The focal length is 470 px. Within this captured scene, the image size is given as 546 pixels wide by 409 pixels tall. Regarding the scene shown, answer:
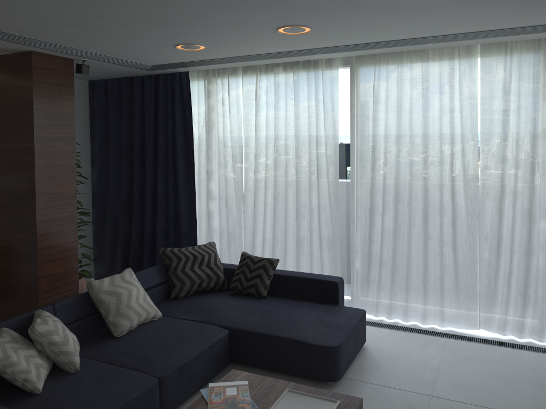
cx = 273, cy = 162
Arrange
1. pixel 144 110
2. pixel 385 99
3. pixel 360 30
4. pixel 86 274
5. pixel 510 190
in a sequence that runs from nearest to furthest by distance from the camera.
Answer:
pixel 360 30 < pixel 510 190 < pixel 385 99 < pixel 86 274 < pixel 144 110

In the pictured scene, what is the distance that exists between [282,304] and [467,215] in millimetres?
1822

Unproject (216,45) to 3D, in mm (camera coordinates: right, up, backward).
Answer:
(-477, 998, -3995)

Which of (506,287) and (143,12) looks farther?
(506,287)

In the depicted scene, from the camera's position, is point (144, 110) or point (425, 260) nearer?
point (425, 260)

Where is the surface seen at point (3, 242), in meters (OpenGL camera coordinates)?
(-2.51, -0.74, -4.40)

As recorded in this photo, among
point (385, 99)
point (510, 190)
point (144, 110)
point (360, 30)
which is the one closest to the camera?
point (360, 30)

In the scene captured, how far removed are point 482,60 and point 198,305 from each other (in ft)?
10.7

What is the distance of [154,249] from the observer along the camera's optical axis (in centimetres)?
575

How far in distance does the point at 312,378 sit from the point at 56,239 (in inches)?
104

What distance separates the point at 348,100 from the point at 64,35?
267cm

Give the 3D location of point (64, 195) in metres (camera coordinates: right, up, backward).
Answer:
(-1.98, -0.31, -4.47)

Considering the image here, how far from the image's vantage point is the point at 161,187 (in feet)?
18.4

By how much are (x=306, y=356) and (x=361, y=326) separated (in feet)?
2.18

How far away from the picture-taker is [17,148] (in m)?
4.27

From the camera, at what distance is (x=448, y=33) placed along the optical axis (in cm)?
365

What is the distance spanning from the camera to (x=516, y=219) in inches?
159

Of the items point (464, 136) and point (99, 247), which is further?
point (99, 247)

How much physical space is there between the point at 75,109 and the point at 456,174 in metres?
4.49

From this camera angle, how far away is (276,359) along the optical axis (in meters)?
3.45

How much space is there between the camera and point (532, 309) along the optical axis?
4024mm

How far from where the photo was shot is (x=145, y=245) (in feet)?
18.7

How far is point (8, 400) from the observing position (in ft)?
8.37
